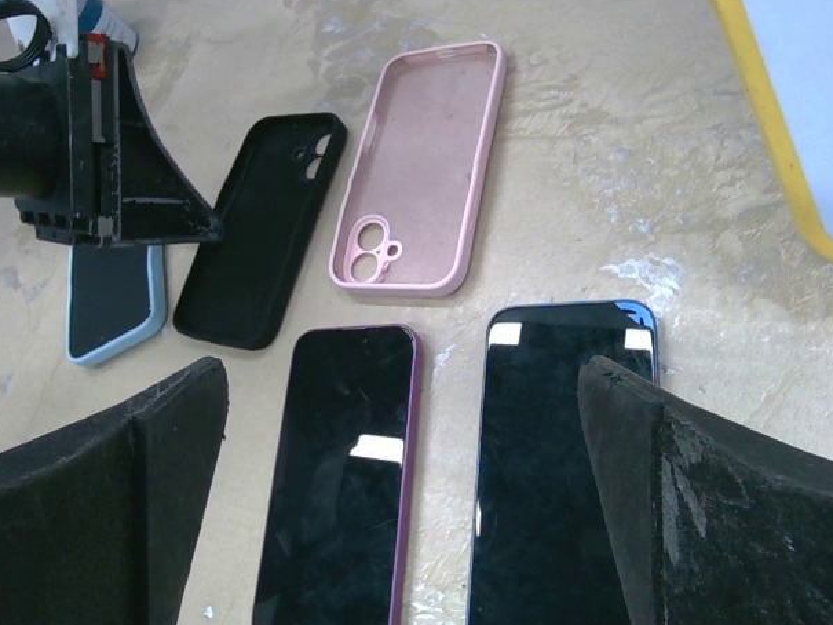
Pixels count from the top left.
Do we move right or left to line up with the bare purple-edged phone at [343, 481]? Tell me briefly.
For the bare purple-edged phone at [343, 481], it's left.

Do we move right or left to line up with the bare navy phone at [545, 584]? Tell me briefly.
For the bare navy phone at [545, 584], it's right.

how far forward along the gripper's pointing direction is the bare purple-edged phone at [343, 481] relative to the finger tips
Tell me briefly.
Estimated 2.6 centimeters.

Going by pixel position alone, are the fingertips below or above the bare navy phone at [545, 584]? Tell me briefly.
The fingertips appear above the bare navy phone at [545, 584] in the photo.

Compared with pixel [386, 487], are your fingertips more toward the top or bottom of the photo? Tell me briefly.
The fingertips are nearer the top of the photo than pixel [386, 487].

